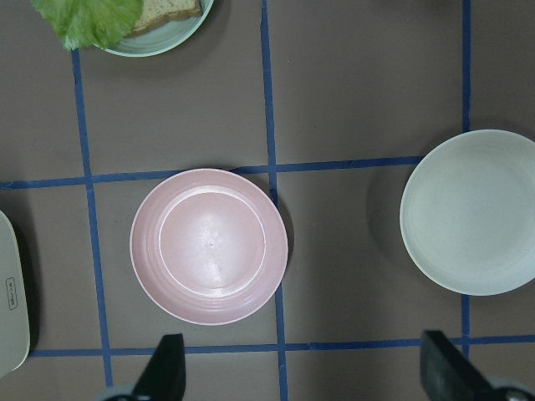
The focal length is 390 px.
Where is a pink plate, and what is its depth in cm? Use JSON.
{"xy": [209, 241], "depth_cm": 51.2}
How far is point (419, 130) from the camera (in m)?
0.485
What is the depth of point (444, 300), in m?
0.506
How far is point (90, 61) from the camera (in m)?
0.496
